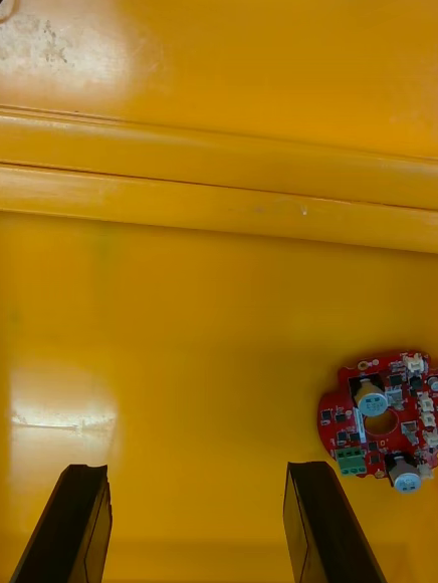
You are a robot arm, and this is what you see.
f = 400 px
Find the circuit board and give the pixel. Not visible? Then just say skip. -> 387,430
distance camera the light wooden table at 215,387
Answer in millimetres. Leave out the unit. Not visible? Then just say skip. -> skip
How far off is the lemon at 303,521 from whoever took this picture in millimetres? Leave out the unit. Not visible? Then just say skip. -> skip
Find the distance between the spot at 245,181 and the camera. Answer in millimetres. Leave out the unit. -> 133
